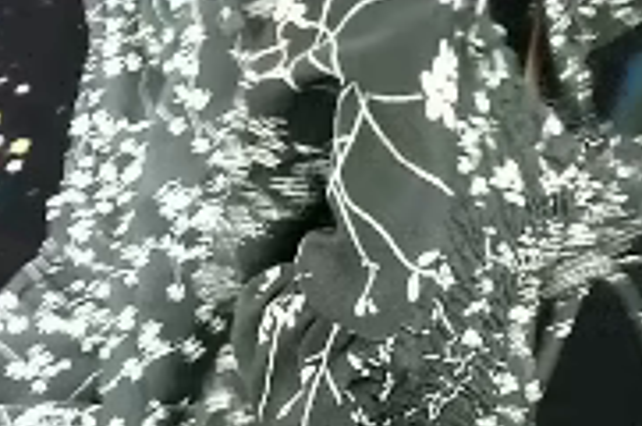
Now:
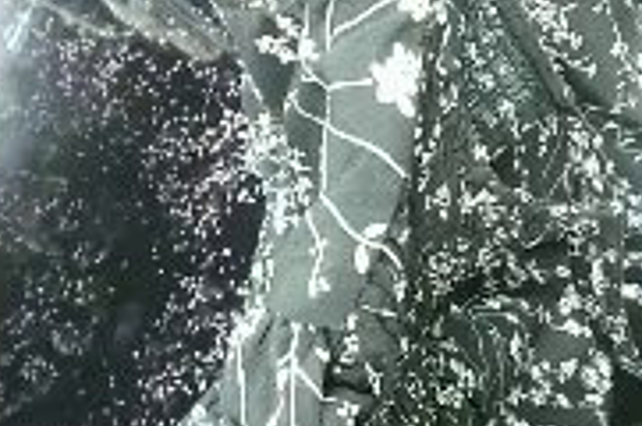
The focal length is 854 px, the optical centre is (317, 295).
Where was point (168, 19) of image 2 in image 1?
out of view
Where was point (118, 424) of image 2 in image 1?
out of view
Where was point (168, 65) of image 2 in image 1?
out of view
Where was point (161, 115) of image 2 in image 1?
out of view
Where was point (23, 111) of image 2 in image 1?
out of view
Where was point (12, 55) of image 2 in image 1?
out of view
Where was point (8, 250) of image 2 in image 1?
out of view
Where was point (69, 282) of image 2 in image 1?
out of view
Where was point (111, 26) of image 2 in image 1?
out of view
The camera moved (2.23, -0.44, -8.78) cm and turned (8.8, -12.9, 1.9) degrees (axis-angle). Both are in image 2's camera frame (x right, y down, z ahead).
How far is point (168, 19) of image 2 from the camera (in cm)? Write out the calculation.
Same point in image 1: out of view, so can't triangulate
Depth by eye ≈ 58.5 cm
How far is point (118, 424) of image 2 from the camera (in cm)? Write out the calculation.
Same point in image 1: out of view, so can't triangulate
Depth by eye ≈ 48.1 cm
